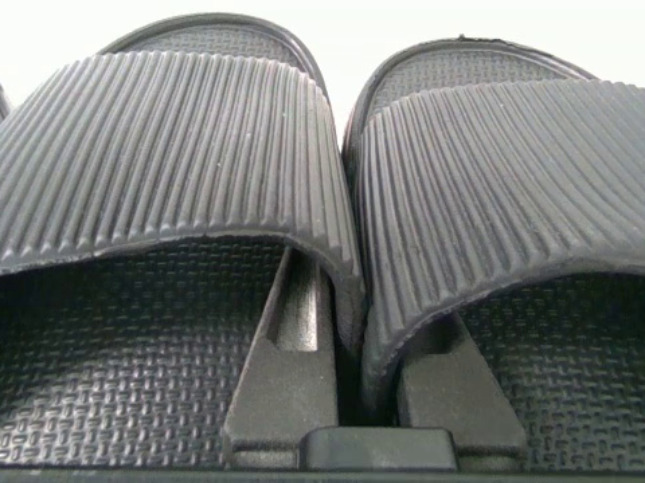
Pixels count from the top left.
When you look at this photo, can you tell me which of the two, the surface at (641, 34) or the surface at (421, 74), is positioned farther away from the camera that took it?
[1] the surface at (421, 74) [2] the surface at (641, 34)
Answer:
[2]
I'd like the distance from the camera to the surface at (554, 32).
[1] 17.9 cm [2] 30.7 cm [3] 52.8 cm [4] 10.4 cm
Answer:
[2]
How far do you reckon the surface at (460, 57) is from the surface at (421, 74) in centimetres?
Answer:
1.7 cm.
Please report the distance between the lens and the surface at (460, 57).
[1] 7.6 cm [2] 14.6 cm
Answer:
[2]
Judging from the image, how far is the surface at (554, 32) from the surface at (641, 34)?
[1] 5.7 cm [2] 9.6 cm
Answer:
[1]
